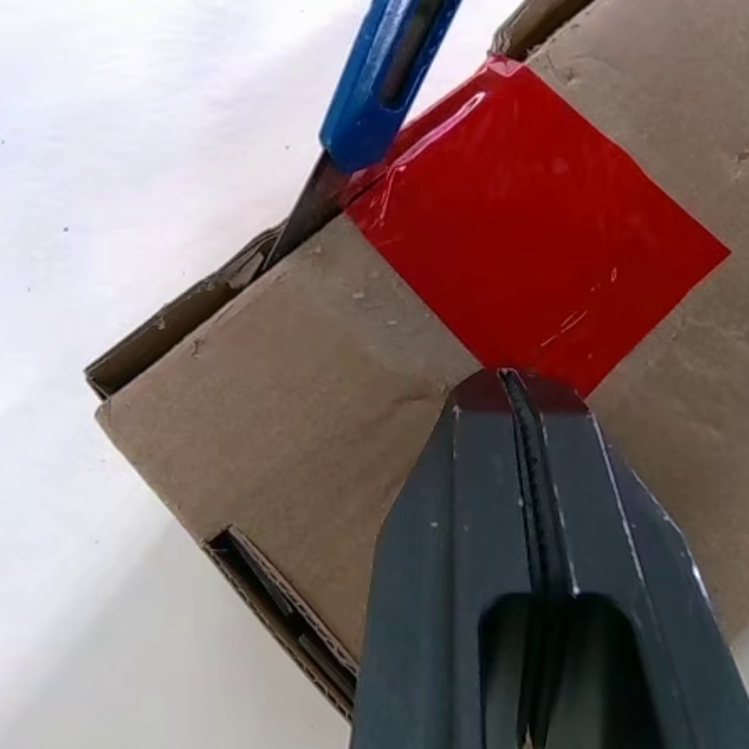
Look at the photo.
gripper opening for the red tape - 5.4 cm.
